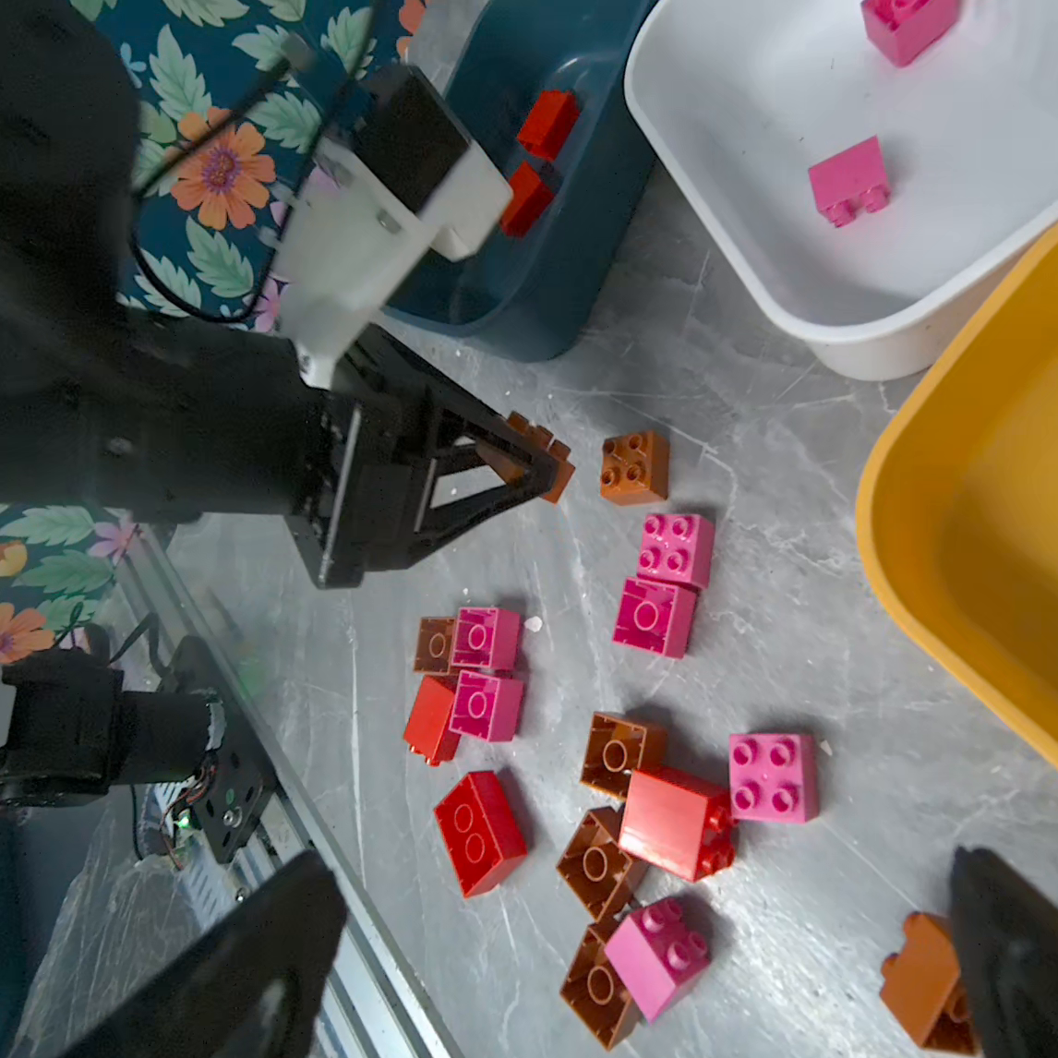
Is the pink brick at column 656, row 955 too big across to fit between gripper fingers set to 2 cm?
Yep.
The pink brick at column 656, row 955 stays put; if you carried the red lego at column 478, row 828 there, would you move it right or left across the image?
right
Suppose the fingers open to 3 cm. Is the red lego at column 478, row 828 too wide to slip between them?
Yep.
